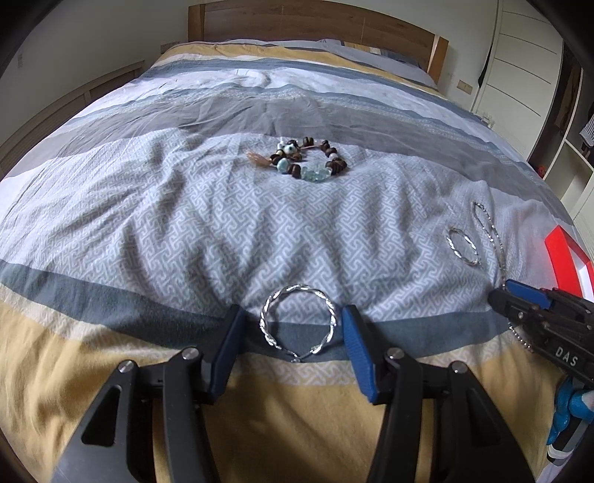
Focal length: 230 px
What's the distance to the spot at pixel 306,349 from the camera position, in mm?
95
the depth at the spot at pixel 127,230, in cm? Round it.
12
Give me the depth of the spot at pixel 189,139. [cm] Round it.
19
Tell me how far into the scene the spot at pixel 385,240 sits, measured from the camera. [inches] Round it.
5
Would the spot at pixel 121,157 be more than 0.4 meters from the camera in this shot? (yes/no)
no
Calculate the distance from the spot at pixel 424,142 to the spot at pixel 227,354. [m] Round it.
0.35
